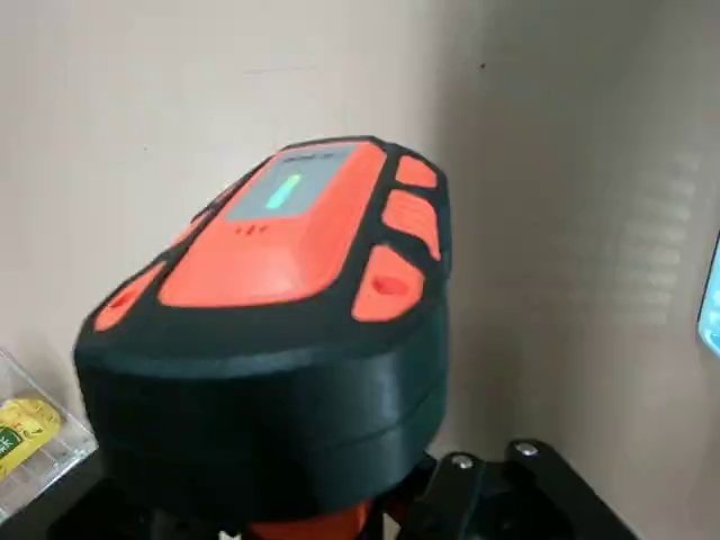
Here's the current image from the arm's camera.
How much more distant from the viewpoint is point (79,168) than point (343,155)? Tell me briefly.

Point (79,168) is farther from the camera than point (343,155) by 289 mm.

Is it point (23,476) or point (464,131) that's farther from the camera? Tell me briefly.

Of the pair point (23,476) and point (464,131), the one farther out is point (23,476).

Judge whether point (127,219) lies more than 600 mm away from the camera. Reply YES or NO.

NO

